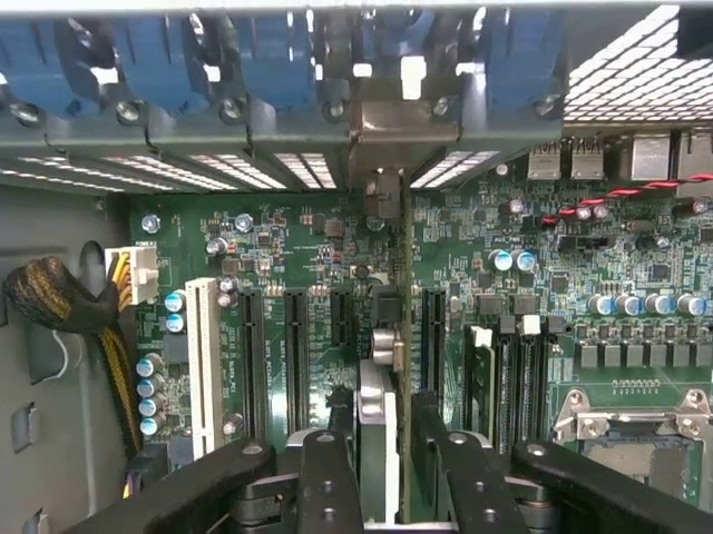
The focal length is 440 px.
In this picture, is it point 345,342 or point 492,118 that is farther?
point 345,342

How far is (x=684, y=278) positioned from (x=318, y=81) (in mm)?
198

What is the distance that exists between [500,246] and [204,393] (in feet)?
0.479

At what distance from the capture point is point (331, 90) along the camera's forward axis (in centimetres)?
8.4

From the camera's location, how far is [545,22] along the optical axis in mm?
68

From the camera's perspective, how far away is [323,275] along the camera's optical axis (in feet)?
0.646

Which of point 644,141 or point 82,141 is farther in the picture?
point 644,141

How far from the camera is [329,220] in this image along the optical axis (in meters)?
0.195

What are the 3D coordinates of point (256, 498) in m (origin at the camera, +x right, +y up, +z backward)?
(-0.020, -0.047, -0.090)

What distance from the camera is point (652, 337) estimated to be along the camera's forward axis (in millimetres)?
199

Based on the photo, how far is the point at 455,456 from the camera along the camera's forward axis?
9.7cm

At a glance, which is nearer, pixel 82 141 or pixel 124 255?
pixel 82 141

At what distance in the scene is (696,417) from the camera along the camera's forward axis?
0.654 ft

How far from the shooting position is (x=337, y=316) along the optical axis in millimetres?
194

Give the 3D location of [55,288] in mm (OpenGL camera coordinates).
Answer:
(-91, -5, -131)

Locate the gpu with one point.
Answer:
(387, 367)

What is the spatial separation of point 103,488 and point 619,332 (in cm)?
23.8

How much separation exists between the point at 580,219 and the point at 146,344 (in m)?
0.201
